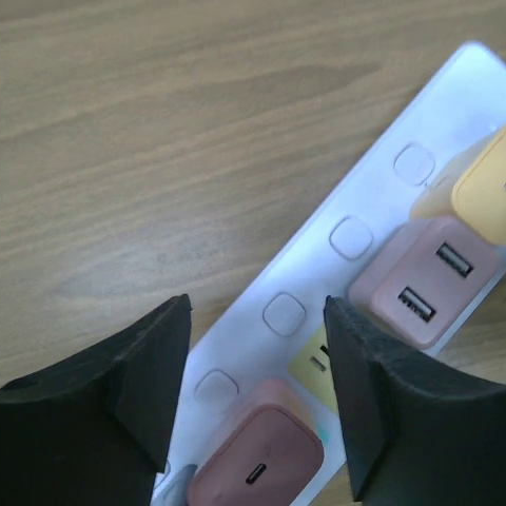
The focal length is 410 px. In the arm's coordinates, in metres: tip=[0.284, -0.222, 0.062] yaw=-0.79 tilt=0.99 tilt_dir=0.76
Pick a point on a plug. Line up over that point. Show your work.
Plug: pixel (501, 183)
Spot straight below the gripper: (258, 303)
Gap right in the picture ≈ 0.078 m
Gap up in the picture ≈ 0.037 m
Picture right, in the arm's axes = (cos(yaw), sin(yaw)) = (cos(-0.79), sin(-0.79)) = (0.704, -0.710)
Picture up, in the arm's axes = (-sin(yaw), cos(yaw)) = (0.710, 0.704)
Move = gap right × picture right + gap up × picture up = 0.078 × (0.704, -0.710) + 0.037 × (0.710, 0.704) = (0.081, -0.029) m
Goal = tip + move = (0.284, -0.222) + (0.081, -0.029) = (0.365, -0.251) m
Length of the move = √(0.081² + (-0.029)²) = 0.086 m
Lined up before the move (within 0.02 m)? 0.086 ≥ 0.02, so no
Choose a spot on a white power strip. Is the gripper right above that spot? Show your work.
White power strip: pixel (475, 94)
Spot straight below the gripper: (258, 303)
Gap right in the picture ≈ 0.093 m
Gap up in the picture ≈ 0.088 m
Picture right, in the arm's axes = (cos(yaw), sin(yaw)) = (cos(-0.79), sin(-0.79)) = (0.704, -0.710)
Picture up, in the arm's axes = (-sin(yaw), cos(yaw)) = (0.710, 0.704)
Move = gap right × picture right + gap up × picture up = 0.093 × (0.704, -0.710) + 0.088 × (0.710, 0.704) = (0.128, -0.004) m
Goal = tip + move = (0.284, -0.222) + (0.128, -0.004) = (0.412, -0.226) m
Length of the move = √(0.128² + (-0.004)²) = 0.128 m
Lined up (within 0.02 m)? 0.128 ≥ 0.02, so no
